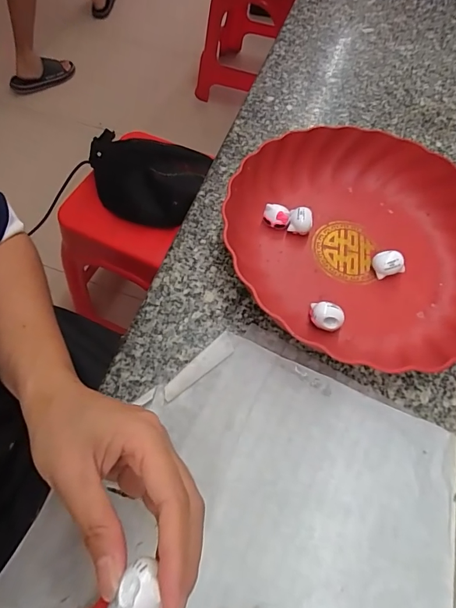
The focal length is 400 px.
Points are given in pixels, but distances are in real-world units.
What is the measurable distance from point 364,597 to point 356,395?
116mm

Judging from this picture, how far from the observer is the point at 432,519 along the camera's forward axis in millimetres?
295

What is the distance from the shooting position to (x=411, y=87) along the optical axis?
1.687ft

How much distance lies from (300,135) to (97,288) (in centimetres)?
92.4

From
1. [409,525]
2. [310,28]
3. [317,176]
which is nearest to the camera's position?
[409,525]

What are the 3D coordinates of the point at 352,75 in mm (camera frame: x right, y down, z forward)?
(175, -324, 518)

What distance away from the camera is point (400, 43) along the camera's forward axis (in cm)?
56.4

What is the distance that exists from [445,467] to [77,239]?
616 millimetres

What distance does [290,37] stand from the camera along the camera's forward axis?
54.9 cm

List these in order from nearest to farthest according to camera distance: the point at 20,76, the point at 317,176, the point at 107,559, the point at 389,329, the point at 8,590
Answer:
the point at 107,559
the point at 8,590
the point at 389,329
the point at 317,176
the point at 20,76

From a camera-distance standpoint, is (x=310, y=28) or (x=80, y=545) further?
(x=310, y=28)

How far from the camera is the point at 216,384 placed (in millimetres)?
320

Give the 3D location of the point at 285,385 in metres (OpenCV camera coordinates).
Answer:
(0.043, 0.059, 0.325)

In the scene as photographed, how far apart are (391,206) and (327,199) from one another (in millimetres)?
66

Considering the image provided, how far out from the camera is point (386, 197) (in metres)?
0.412

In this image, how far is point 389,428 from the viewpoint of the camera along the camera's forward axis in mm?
314

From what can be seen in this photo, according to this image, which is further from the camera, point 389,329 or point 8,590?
point 389,329

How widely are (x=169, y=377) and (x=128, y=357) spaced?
37 mm

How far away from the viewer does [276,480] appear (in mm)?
297

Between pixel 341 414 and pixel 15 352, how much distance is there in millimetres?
235

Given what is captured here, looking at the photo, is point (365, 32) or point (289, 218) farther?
point (365, 32)

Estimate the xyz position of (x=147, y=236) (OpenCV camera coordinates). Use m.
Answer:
(-0.147, -0.128, 0.692)

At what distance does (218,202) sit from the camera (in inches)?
15.69
